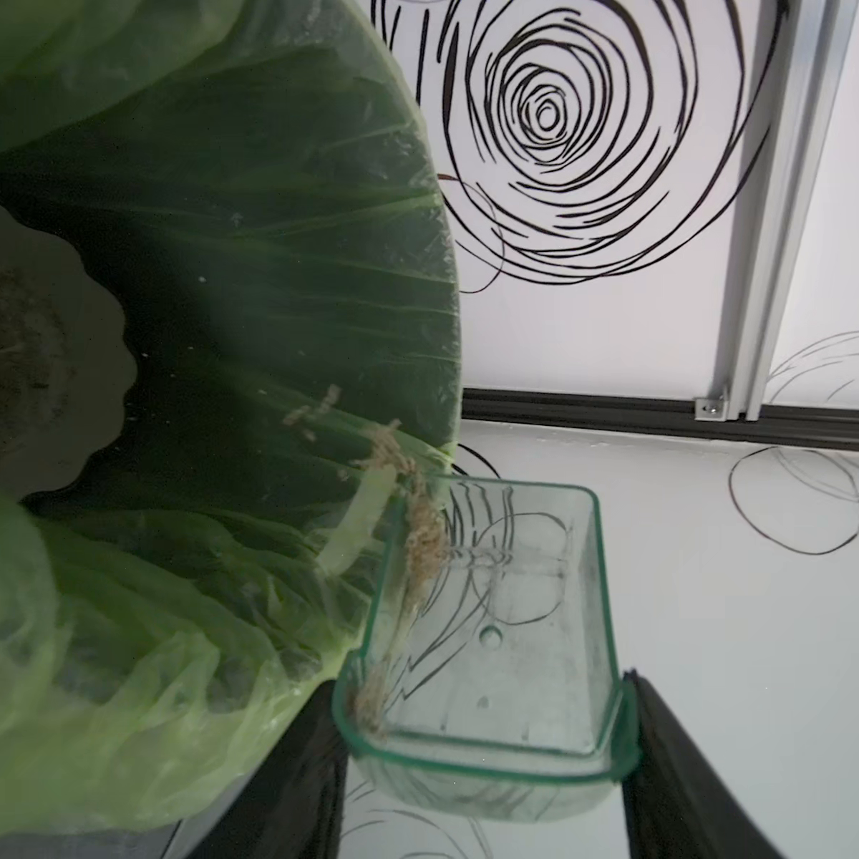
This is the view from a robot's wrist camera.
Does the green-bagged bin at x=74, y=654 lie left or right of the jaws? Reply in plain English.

Left, that's it.

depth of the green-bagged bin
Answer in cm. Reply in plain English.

I'd estimate 8.8 centimeters.

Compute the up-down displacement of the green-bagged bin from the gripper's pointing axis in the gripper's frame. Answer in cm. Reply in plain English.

Move 1.3 centimeters up.

